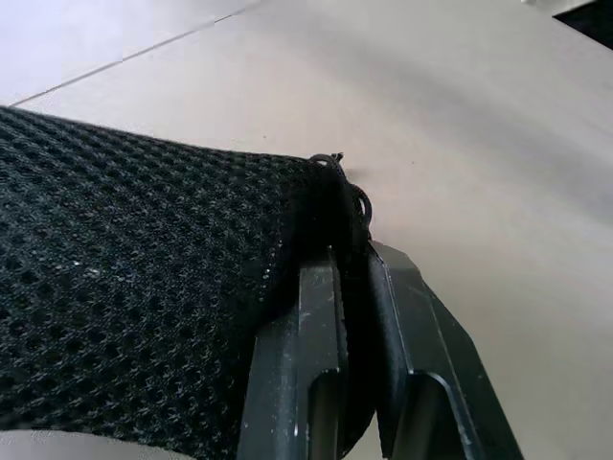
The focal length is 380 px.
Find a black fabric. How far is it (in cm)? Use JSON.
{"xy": [151, 251], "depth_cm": 7.0}
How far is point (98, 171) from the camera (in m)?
0.081
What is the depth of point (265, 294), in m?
0.067
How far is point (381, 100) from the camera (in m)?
0.224
